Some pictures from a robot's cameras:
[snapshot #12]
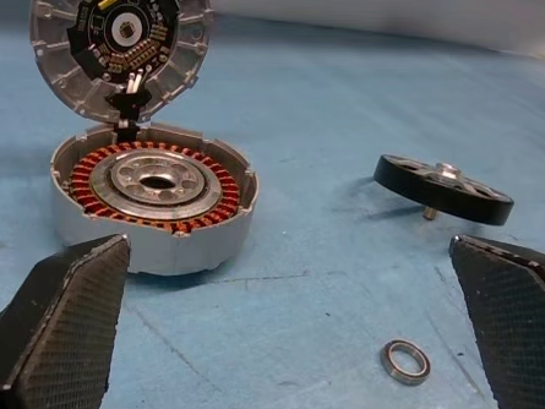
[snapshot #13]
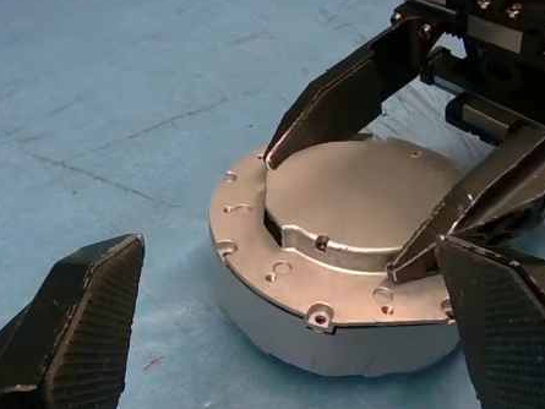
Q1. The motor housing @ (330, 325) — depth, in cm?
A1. That's 12.6 centimetres.

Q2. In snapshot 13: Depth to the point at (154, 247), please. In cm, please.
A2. About 18.2 centimetres from the camera.

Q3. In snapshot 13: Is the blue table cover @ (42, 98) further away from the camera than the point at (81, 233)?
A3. Yes.

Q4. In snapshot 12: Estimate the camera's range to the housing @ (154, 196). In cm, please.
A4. Around 21.0 centimetres.

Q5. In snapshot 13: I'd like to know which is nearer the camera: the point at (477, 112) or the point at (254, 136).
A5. Should be the point at (477, 112).

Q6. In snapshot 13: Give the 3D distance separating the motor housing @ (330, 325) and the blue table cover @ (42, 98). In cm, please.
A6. I get 20.0 centimetres.

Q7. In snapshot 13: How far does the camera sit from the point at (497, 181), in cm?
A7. 12.8 centimetres, roughly.

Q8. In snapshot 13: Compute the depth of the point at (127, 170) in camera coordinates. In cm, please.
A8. Estimated at 21.1 centimetres.

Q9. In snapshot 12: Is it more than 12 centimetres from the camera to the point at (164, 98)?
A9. Yes.

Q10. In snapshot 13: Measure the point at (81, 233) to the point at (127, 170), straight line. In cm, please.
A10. The distance is about 3.8 centimetres.

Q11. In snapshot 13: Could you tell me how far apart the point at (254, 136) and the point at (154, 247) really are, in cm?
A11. 8.0 centimetres

